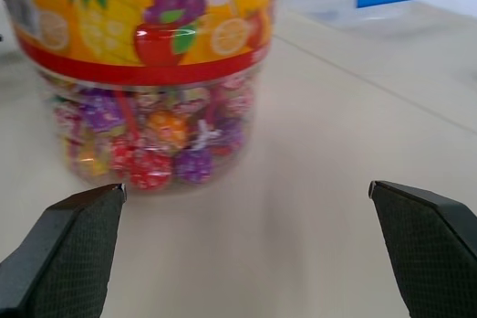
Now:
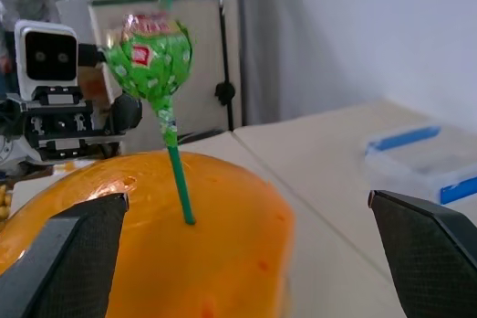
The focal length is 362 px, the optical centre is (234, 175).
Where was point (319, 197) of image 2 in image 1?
hidden
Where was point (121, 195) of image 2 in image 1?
on the gripper
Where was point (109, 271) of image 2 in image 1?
on the gripper
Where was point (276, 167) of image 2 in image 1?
hidden
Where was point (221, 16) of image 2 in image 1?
out of view
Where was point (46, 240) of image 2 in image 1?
on the gripper
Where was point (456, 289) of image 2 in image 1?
on the gripper
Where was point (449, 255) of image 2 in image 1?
on the gripper
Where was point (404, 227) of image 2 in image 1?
on the gripper
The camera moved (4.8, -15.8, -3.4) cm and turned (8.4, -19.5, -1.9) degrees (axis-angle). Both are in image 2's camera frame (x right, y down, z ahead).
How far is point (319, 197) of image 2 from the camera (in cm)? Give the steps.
In image 1: hidden, so can't triangulate
Estimated depth ≈ 54.3 cm
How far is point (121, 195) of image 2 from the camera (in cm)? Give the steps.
In image 1: it moves with the camera, so can't triangulate
Estimated depth ≈ 10.5 cm
